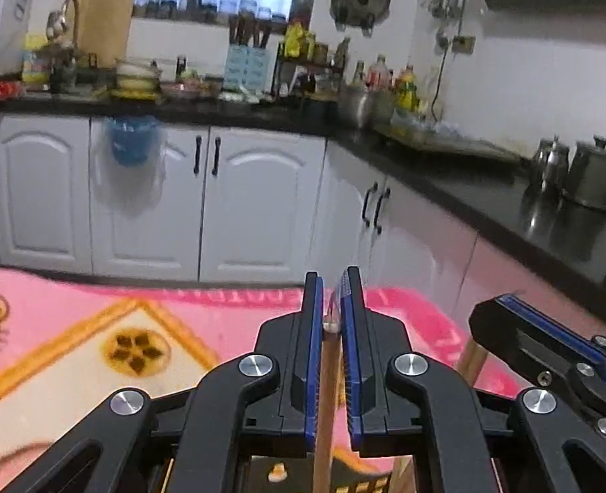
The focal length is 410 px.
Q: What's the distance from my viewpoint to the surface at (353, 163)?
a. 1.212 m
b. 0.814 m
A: a
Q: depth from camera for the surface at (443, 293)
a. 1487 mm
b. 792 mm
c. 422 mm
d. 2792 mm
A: b
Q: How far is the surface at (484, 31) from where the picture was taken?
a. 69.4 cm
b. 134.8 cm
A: b
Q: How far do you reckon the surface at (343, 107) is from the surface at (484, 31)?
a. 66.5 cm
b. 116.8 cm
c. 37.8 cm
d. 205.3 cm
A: a
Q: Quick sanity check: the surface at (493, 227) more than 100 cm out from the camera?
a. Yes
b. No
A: b
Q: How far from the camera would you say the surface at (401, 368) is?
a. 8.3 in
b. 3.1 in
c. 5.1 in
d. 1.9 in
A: b
